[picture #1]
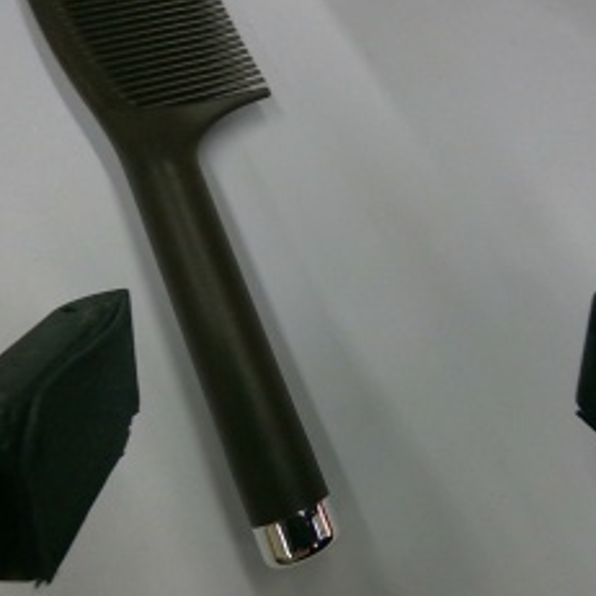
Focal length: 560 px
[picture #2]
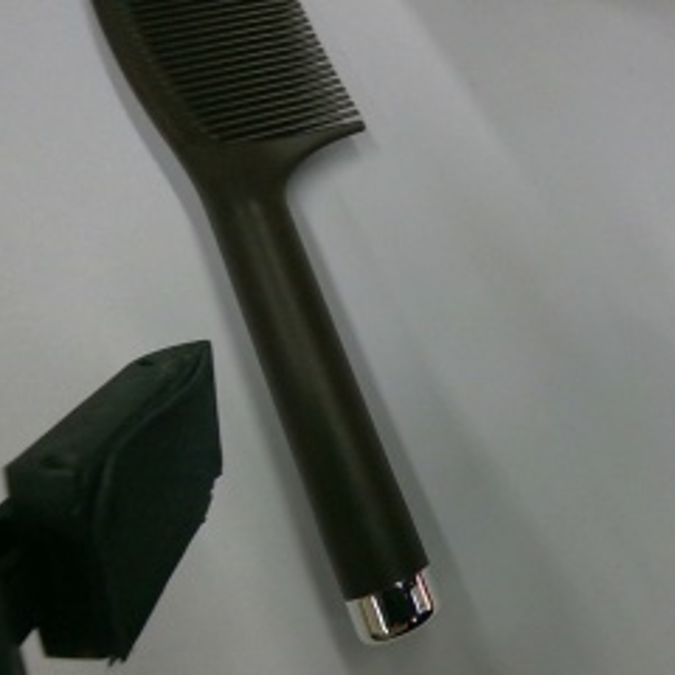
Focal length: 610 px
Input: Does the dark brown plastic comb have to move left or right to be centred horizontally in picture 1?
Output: Right
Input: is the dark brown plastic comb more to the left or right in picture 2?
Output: Left
